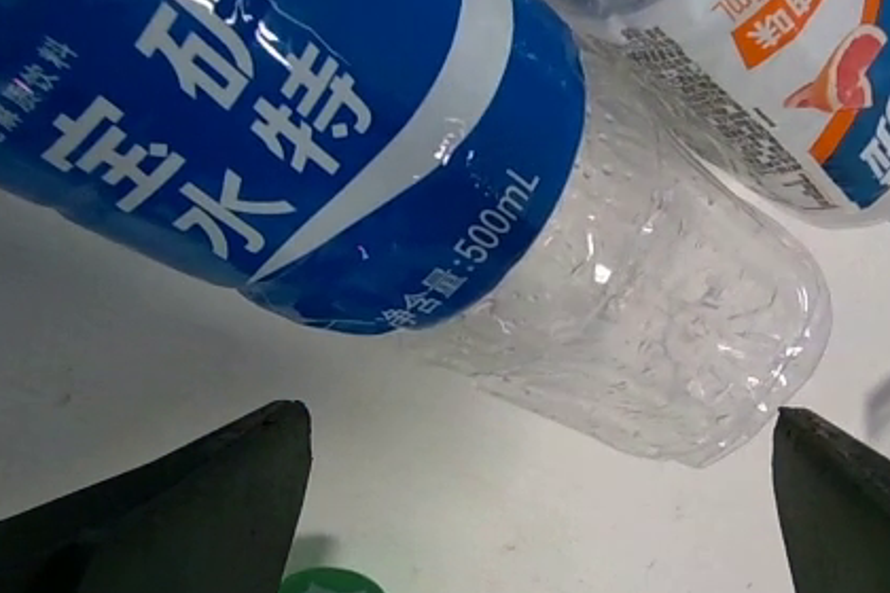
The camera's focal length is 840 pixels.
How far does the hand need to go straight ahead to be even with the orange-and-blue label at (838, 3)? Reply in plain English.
Something like 0.036 meters.
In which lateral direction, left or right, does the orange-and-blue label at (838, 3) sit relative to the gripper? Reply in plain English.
From what I can see, right.
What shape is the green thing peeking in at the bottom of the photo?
The part that shows has a rounded, curved edge.
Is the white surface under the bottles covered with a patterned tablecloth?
No, the surface looks plain.
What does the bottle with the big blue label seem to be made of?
Clear plastic
